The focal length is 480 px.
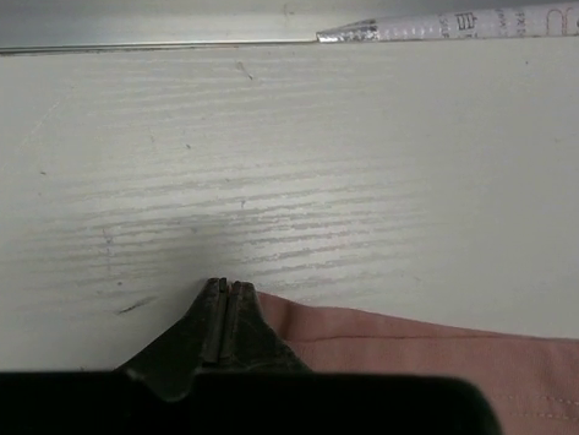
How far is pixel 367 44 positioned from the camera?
16.8cm

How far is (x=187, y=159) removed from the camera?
15.2cm

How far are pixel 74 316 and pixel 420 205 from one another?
0.12 m

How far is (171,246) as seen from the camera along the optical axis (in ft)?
0.49

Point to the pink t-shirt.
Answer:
(454, 369)

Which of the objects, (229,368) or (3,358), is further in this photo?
(3,358)

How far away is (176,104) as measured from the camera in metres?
0.15

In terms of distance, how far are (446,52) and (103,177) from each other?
0.403 feet

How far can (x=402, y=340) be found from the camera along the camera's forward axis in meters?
0.16

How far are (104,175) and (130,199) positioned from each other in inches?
0.43

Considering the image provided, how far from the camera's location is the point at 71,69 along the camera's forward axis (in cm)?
14.8

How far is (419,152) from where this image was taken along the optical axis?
16.7cm

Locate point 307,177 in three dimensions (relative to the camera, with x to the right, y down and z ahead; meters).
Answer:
(0.006, -0.013, 0.159)

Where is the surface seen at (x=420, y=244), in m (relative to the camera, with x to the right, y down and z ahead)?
(0.043, 0.009, 0.164)

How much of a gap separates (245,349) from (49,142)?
3.92 inches

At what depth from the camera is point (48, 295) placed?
141 mm

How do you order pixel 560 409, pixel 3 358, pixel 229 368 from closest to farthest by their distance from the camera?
1. pixel 229 368
2. pixel 3 358
3. pixel 560 409

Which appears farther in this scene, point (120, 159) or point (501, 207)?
point (501, 207)
